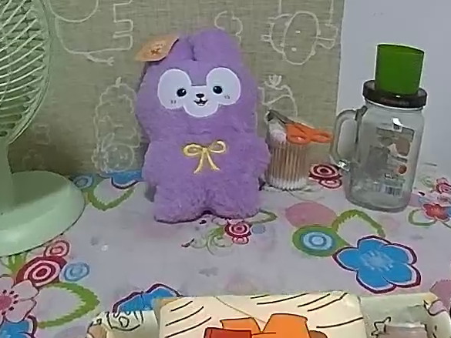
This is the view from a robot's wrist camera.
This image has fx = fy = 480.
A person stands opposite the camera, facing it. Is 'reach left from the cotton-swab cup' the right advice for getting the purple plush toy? No.
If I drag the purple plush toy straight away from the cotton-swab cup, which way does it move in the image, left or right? Left.
